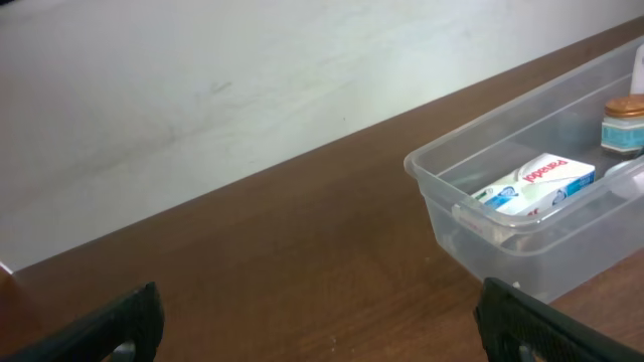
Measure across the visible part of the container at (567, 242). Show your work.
Actual size: about 16.4 cm
Opposite edges: (519, 98), (605, 269)
Apparent size = sqrt((605 - 519)^2 + (269 - 98)^2) = 191 px
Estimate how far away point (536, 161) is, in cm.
33.3
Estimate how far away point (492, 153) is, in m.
0.33
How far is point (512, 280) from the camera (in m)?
0.23
